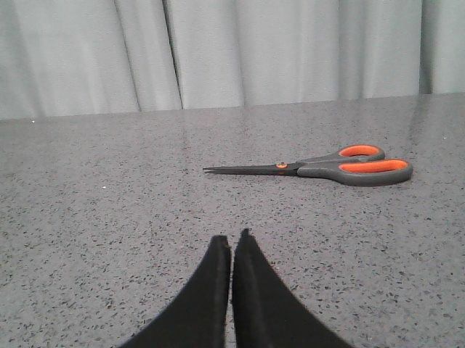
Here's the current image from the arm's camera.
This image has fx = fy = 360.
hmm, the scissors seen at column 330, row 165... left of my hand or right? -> right
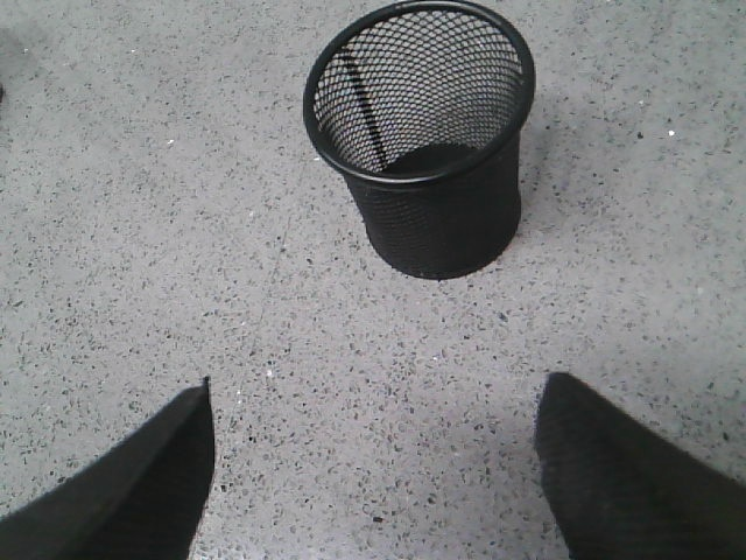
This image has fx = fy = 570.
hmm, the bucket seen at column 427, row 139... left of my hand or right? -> right
